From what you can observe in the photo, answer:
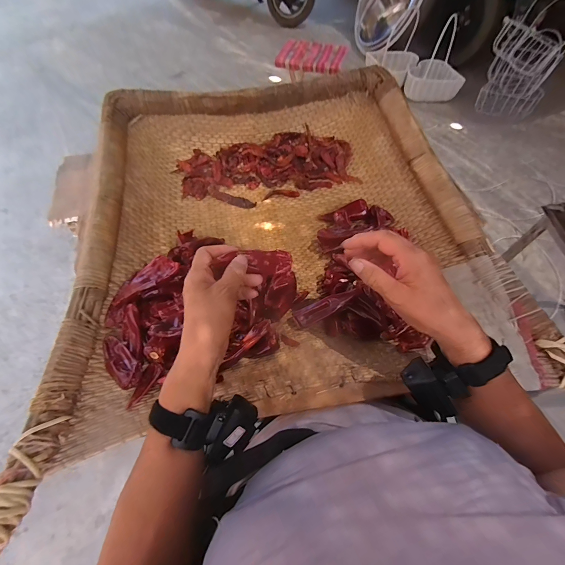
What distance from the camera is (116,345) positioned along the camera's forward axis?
1.235 ft

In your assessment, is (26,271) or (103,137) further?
(26,271)

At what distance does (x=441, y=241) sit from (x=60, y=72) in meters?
2.498

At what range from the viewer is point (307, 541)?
204mm

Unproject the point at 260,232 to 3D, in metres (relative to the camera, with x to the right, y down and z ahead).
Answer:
(-0.042, -0.094, 0.557)

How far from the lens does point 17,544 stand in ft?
2.022

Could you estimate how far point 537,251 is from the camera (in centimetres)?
117.2

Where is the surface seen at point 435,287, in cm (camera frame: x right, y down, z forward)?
(14.7, 0.5, 29.2)

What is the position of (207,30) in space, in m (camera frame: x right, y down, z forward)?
(-0.541, -1.802, 2.164)

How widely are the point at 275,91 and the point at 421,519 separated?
26.22 inches

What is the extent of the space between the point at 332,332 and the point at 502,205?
1299 mm

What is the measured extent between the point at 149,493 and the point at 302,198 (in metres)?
0.527

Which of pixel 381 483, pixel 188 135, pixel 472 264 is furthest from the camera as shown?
pixel 188 135

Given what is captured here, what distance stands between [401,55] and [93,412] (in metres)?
2.261

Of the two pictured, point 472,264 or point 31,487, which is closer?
point 31,487

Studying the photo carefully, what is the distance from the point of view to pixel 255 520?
231 millimetres

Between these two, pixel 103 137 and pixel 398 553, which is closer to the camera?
pixel 398 553

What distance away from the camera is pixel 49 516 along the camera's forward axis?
65.3 centimetres

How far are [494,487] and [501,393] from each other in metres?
0.112

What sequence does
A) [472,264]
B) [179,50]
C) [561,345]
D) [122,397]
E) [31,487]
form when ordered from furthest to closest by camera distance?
[179,50]
[472,264]
[561,345]
[122,397]
[31,487]

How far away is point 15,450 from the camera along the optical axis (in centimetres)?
27.0

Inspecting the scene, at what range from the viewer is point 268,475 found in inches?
10.97

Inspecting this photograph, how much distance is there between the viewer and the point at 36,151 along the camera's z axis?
1458 mm
